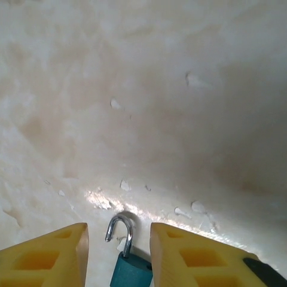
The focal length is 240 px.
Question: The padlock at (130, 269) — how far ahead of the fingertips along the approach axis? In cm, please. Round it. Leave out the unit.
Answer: 3

